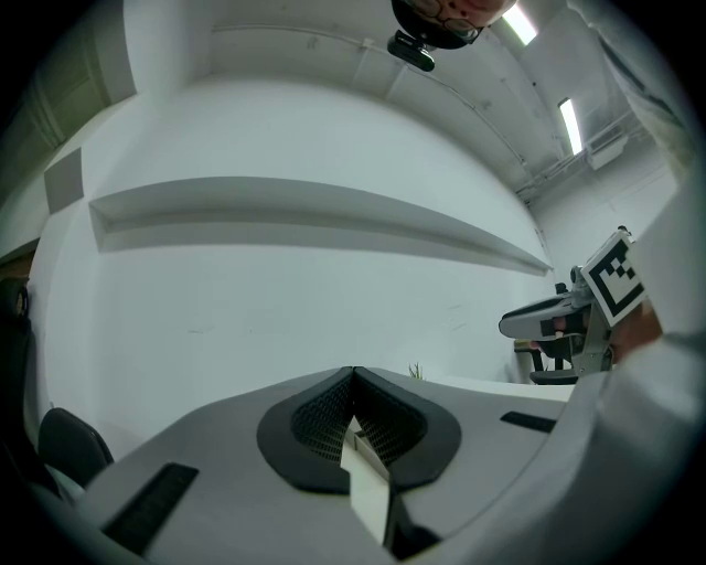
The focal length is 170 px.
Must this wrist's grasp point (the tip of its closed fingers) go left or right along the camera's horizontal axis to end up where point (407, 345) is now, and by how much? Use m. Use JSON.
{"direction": "right", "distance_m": 0.215}

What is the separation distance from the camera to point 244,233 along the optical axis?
0.53m

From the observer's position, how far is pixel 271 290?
1.687 feet

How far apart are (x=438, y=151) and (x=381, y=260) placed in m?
1.14

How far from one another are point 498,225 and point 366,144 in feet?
3.72

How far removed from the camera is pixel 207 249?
18.44 inches

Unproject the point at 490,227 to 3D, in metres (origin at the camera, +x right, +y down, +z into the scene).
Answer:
(0.945, -0.382, 0.915)

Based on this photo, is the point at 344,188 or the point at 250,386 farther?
the point at 344,188

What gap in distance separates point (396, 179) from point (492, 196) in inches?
52.51

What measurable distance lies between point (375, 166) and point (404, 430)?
2.693ft

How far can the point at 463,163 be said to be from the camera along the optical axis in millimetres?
1189

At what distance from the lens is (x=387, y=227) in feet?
2.56

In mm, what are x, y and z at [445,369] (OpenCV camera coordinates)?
(429, 396, 660)

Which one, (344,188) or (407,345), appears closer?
(344,188)

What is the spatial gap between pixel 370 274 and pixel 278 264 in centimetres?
34.9

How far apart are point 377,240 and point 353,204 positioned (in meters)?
0.19

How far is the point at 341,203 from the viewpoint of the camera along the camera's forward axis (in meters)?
0.61

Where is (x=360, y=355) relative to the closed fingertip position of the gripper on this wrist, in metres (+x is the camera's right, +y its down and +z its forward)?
(0.020, 0.199, 0.441)

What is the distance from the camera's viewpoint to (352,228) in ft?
2.30

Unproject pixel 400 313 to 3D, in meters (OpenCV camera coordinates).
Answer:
(0.200, 0.125, 0.660)

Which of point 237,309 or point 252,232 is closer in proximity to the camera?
point 237,309

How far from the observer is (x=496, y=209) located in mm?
1144

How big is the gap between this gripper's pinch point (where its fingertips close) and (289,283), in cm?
48.8

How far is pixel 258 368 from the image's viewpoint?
43.0 centimetres

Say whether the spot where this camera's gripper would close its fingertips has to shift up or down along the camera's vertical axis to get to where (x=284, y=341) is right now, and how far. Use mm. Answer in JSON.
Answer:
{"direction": "down", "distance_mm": 127}

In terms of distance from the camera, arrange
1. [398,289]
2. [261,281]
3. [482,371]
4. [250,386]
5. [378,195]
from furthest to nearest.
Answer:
[482,371], [398,289], [378,195], [261,281], [250,386]

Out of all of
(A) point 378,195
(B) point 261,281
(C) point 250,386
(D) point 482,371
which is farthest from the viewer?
(D) point 482,371
